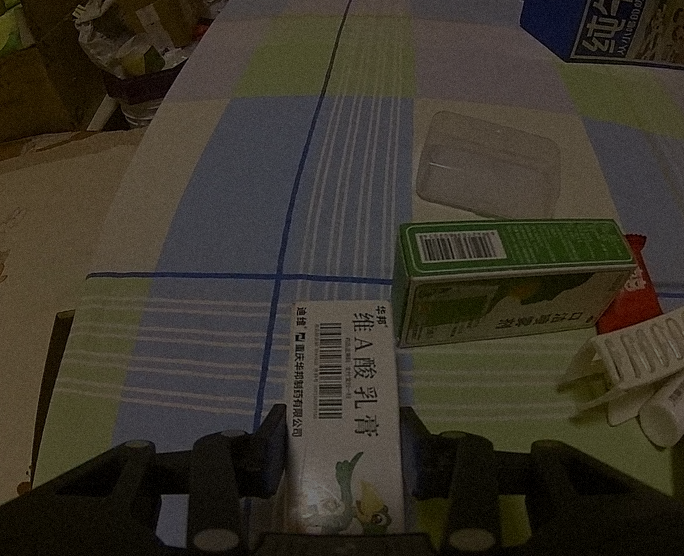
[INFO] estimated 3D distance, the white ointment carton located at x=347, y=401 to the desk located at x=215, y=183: 0.190 m.
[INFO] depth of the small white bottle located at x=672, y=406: 0.158 m.
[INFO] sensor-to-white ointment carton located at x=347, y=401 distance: 0.141 m.
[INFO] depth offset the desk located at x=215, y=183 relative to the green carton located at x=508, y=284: 0.101 m.
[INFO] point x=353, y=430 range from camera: 0.135 m.
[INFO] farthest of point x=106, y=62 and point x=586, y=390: Point x=106, y=62.
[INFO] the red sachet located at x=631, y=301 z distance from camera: 0.201 m.
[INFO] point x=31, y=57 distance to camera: 0.657 m.
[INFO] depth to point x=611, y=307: 0.207 m.
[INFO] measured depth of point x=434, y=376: 0.202 m.
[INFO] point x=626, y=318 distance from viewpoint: 0.202 m.
